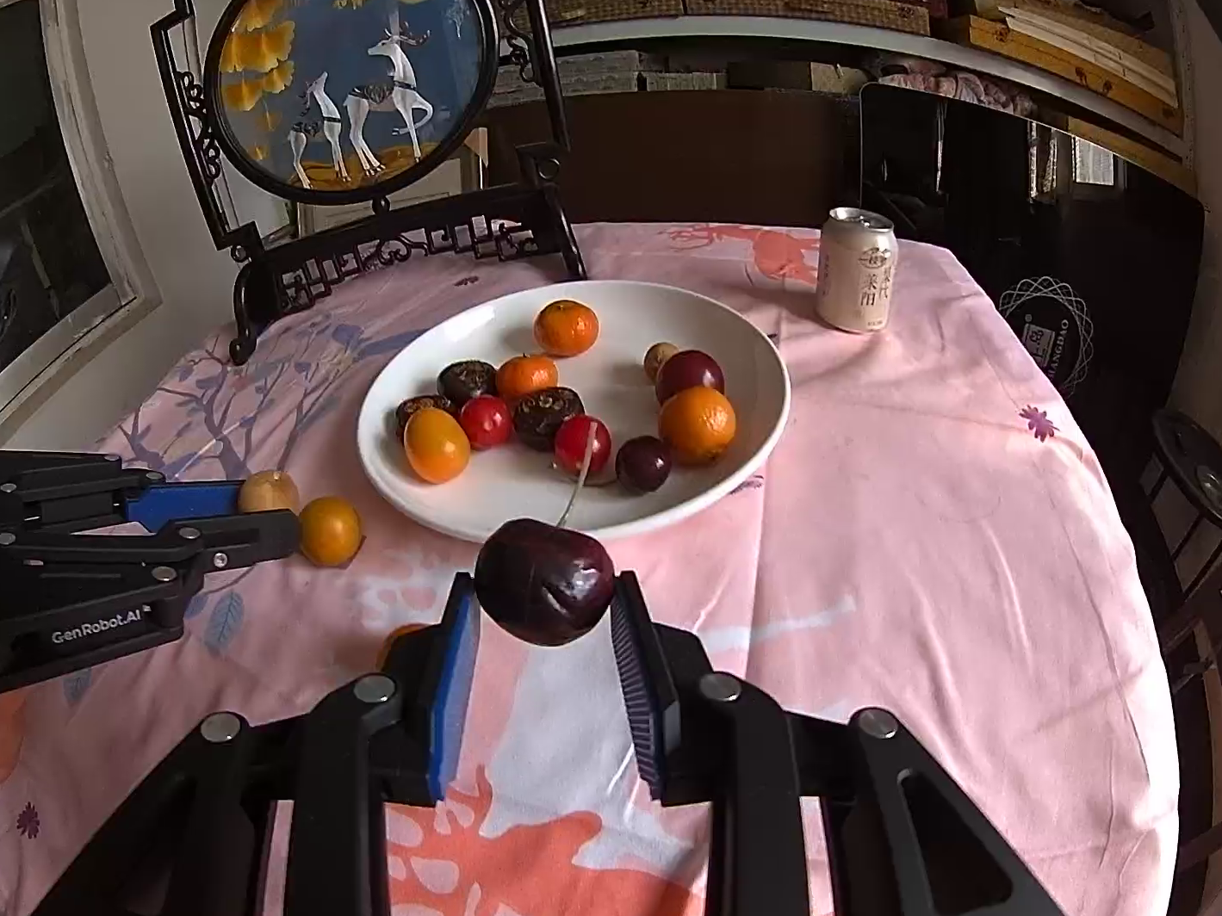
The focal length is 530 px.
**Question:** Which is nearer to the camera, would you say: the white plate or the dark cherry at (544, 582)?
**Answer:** The dark cherry.

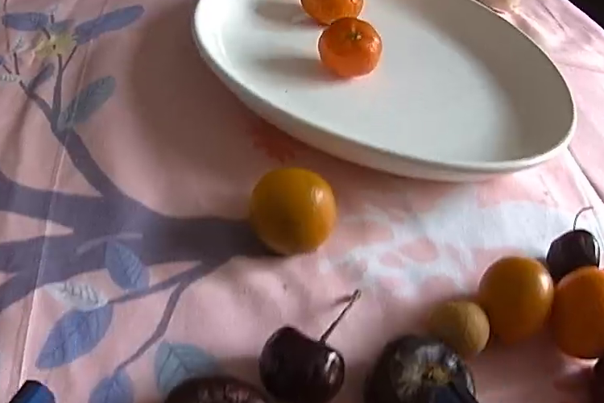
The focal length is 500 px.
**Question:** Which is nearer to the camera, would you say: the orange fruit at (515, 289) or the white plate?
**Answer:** The orange fruit.

